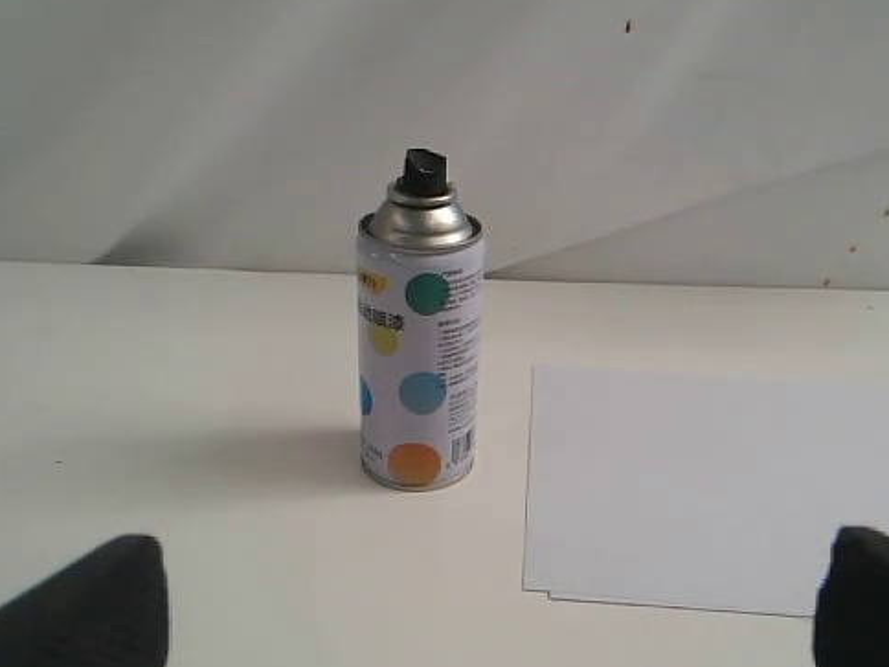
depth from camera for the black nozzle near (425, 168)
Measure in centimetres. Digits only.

40.1

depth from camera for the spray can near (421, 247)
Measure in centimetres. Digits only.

40.0

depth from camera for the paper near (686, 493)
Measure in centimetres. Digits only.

47.0

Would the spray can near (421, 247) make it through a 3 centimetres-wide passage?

no

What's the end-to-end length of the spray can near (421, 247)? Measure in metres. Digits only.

0.167

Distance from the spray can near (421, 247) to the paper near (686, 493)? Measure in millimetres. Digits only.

190

